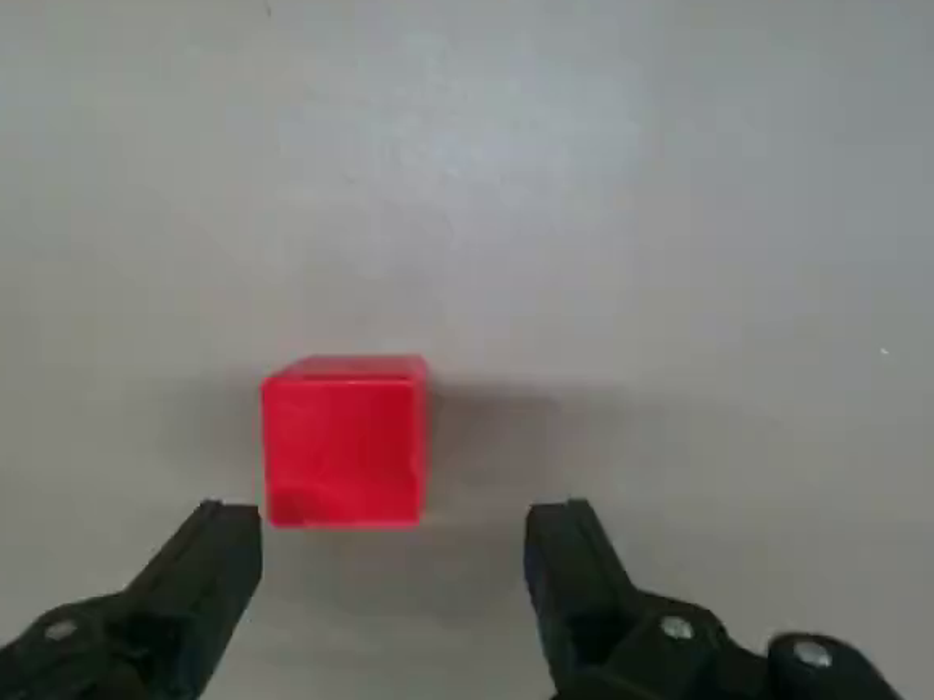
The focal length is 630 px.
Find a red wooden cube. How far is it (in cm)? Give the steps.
Pixel: (344, 416)
Endpoints: (263, 441), (423, 441)
Span in the image = 423 − 263 = 160 px
Physical span ≈ 4.8 cm
Depth = focal length × physical span / span in the image = 630 × 4.8 / 160 = 18.9 cm
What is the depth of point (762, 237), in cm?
23.5
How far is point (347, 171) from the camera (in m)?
0.239
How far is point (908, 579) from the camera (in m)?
0.241
